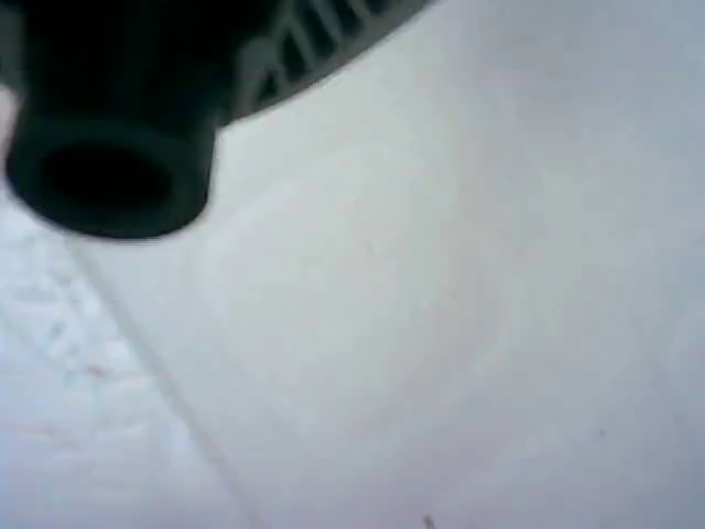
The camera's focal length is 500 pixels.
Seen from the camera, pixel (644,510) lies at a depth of 26.1 centimetres.
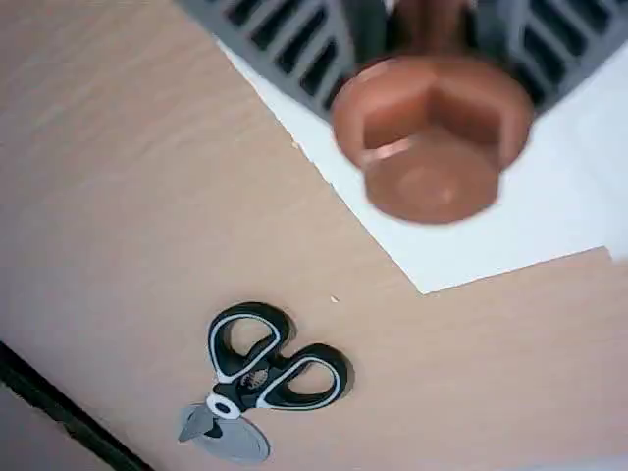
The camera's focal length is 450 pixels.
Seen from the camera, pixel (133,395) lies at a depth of 26.7 centimetres.
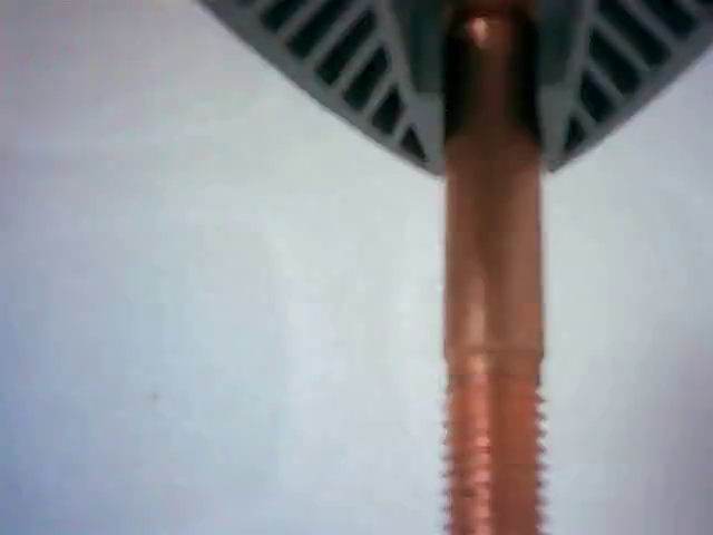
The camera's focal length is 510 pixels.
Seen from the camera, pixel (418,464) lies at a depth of 23.5 centimetres.
